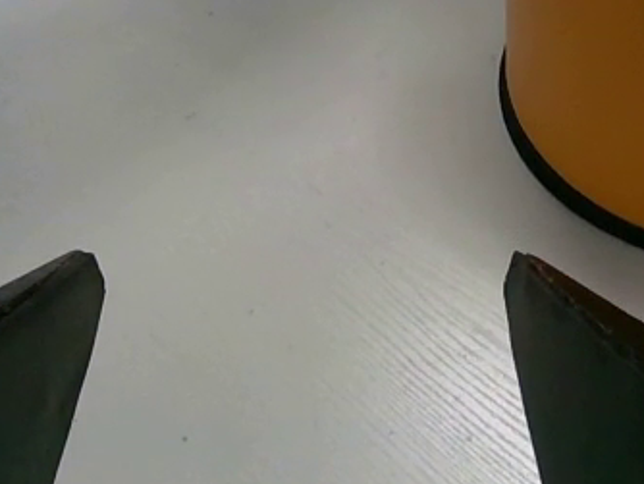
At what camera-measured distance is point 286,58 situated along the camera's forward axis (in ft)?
1.570

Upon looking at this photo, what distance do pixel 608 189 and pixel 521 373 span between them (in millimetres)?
236

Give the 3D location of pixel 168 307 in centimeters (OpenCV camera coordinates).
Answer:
(-8.1, 3.4, 40.8)

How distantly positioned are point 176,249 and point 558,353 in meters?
0.327

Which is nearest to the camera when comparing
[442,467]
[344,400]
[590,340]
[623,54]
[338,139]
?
[590,340]

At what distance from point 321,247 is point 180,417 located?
111 millimetres

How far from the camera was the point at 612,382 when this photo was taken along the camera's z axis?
9.7cm

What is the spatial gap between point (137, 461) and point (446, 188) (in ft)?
0.685

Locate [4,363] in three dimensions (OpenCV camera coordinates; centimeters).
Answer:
(-4.5, 1.7, 10.9)

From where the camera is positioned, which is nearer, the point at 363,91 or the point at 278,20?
the point at 363,91

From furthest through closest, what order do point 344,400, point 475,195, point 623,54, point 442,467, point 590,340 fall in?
point 475,195 → point 344,400 → point 442,467 → point 623,54 → point 590,340

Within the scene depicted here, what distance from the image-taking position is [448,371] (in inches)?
14.13

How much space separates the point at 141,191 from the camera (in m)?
0.450

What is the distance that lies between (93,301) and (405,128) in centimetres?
30.8

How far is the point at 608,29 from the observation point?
0.275m

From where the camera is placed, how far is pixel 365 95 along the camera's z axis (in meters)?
0.450

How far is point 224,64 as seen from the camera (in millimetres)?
487

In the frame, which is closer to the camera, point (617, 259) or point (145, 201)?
point (617, 259)

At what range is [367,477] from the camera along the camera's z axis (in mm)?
344

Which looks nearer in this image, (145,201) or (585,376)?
(585,376)

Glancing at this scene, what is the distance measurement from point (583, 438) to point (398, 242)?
0.953 ft

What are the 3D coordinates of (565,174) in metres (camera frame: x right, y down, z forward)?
(0.122, -0.034, 0.372)

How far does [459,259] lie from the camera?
0.385 meters
